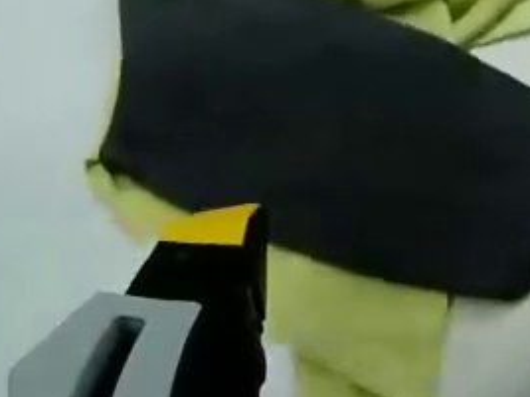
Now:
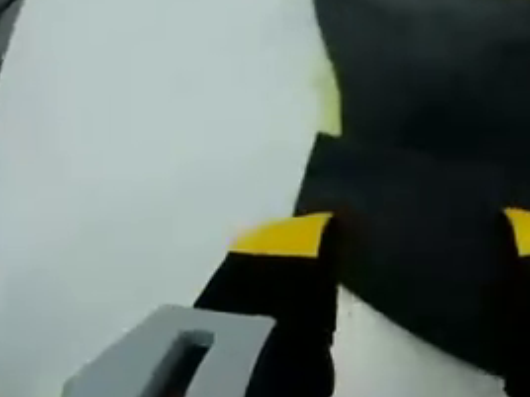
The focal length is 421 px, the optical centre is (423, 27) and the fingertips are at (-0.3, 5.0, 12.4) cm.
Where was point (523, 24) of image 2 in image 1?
[280, 7]
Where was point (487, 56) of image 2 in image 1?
[235, 36]
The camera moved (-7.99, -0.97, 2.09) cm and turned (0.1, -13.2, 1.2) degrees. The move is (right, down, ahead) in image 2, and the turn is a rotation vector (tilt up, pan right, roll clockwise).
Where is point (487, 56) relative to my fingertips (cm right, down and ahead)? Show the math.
Same point in image 1: (235, 36)
Lens distortion: too large to triangulate
Estimated depth ≈ 20.1 cm
Right of the camera = (x - centre x) * depth / focal length = (487 - 423) * 20.1 / 421 = 3.1 cm
Down from the camera = (y - centre y) * depth / focal length = (56 - 27) * 20.1 / 421 = 1.4 cm
Offset = (right, down, depth) - fingertips = (3.1, 1.4, 20.1) - (-0.3, 5.0, 12.4) = (3.4, -3.6, 7.7) cm
If I closed now, would that point be between the fingertips? no
